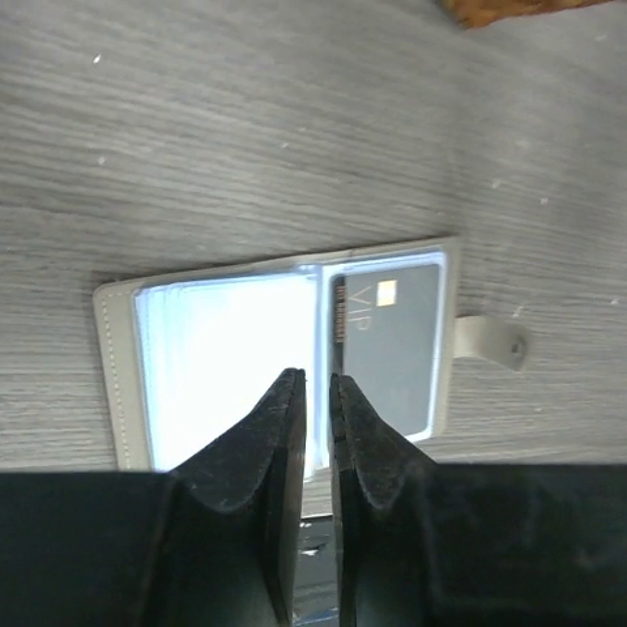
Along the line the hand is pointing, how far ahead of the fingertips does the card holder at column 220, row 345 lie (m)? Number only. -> 0.049
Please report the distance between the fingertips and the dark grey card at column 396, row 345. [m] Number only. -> 0.112
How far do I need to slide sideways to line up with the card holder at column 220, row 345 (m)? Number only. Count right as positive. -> -0.037
